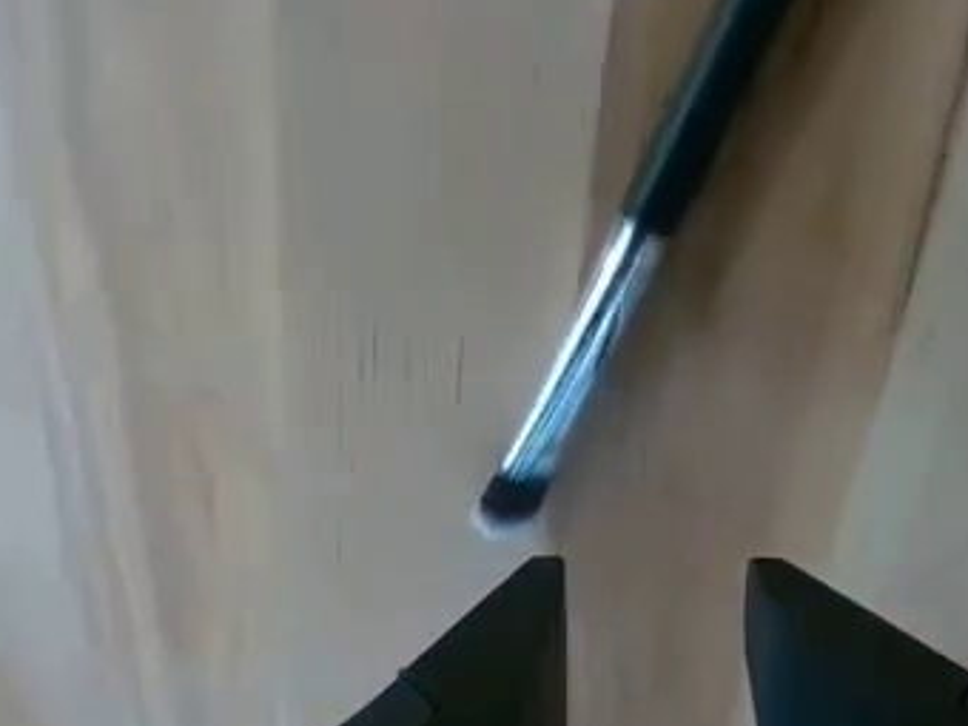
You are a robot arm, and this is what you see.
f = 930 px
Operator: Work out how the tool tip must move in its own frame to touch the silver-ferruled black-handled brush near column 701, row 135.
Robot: Right 4 mm, up 53 mm and forward 23 mm.
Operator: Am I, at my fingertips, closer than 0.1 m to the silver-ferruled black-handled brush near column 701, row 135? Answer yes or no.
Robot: Yes.
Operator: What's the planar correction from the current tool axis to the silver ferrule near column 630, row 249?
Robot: Left 4 mm and up 38 mm.
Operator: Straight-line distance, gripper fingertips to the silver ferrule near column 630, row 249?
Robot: About 47 mm.
